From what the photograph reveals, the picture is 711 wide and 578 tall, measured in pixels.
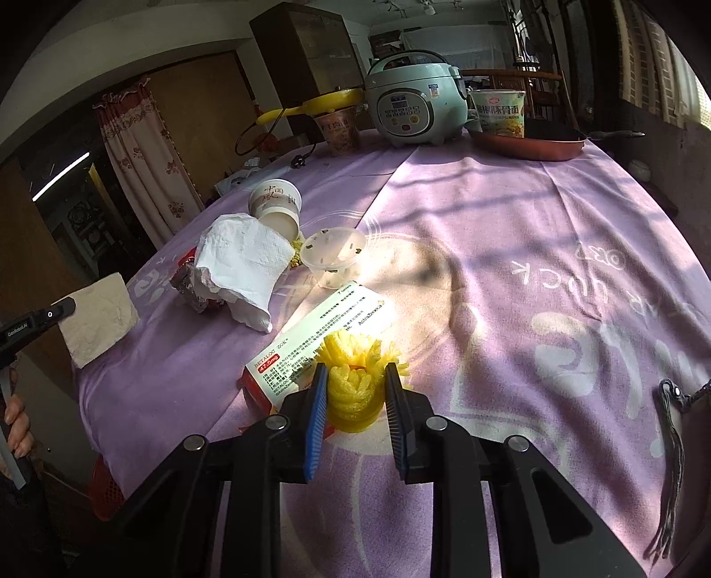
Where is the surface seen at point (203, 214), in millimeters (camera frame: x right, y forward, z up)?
(-380, 575, 219)

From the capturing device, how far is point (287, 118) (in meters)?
2.115

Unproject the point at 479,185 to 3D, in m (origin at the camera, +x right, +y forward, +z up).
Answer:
(0.157, 0.305, 0.151)

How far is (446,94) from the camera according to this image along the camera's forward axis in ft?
1.288

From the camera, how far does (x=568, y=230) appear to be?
20.2cm

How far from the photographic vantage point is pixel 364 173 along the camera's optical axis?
438 millimetres

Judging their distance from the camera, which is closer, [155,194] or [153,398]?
[153,398]

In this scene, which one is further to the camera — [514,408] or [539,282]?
[539,282]

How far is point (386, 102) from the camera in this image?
0.427 metres

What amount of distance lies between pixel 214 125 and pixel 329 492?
101.33 inches

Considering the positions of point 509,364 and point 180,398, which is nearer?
point 509,364

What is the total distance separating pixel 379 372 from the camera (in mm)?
121

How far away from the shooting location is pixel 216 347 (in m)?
0.220

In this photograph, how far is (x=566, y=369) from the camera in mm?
121

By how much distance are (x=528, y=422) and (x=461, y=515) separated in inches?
3.86

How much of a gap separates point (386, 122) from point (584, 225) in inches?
16.69

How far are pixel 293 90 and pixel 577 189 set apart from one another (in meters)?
2.558
